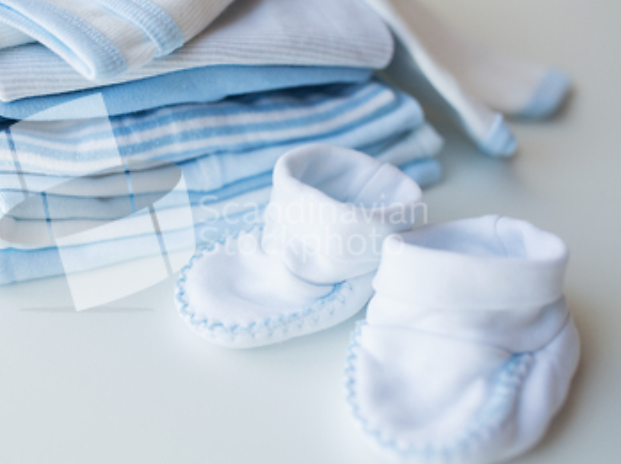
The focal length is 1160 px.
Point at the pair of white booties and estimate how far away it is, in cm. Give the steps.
Position in the image: (422, 320)
Edges: (244, 232), (564, 395)
Apparent size = √((564 − 244)² + (395 − 232)²) = 359 px
Physical size ≈ 13.5 cm
Depth = focal length × physical size ÷ apparent size = 1160 × 13.5 ÷ 359 = 43.6 cm
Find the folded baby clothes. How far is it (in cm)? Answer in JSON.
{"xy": [200, 171], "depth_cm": 52.0}
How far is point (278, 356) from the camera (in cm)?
46.1
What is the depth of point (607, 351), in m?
0.46
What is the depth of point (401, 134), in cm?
56.8
